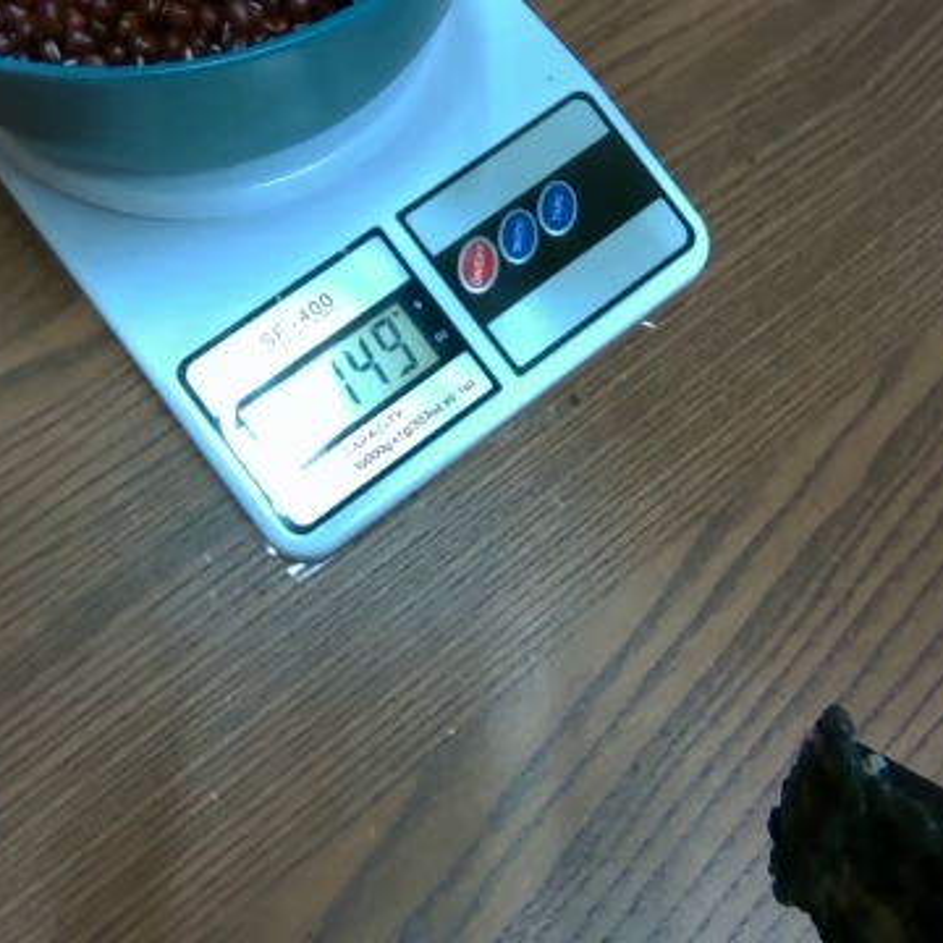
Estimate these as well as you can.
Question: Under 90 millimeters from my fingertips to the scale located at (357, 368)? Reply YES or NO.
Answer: NO.

